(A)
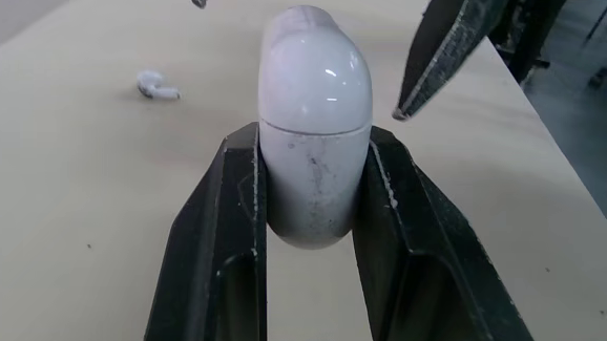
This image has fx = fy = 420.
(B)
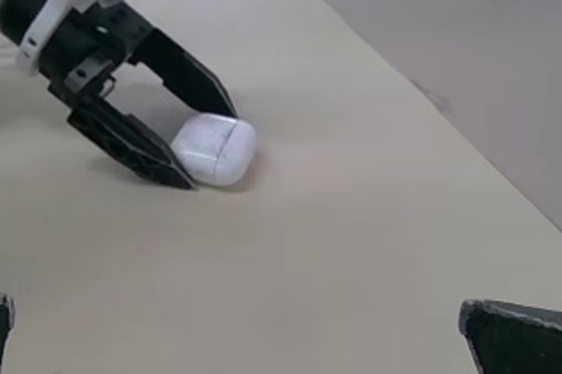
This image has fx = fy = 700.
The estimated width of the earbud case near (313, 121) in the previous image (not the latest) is 1.9 centimeters.
